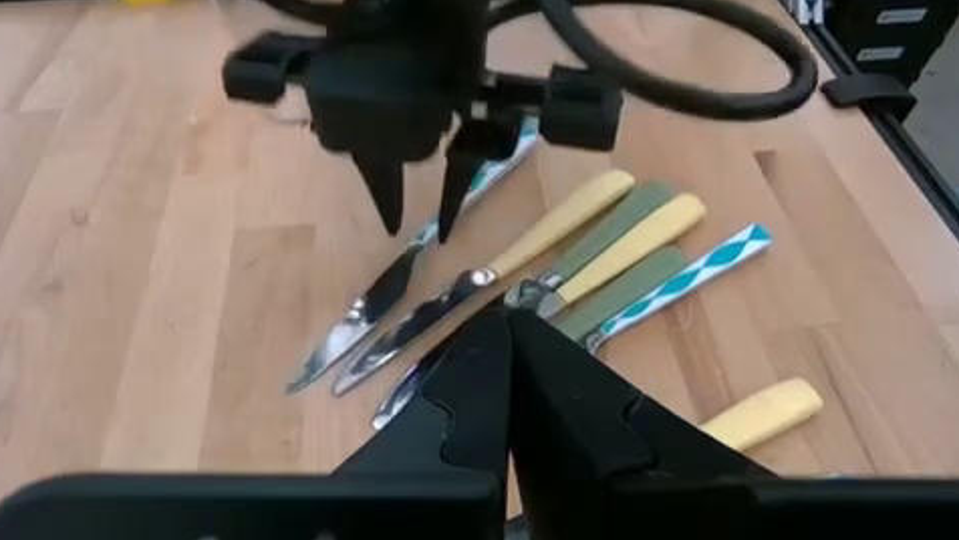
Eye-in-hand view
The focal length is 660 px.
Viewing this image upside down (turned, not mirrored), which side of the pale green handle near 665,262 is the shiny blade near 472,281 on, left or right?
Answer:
Right.
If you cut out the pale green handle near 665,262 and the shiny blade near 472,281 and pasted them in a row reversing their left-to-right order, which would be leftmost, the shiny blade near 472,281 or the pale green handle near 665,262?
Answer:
The pale green handle.
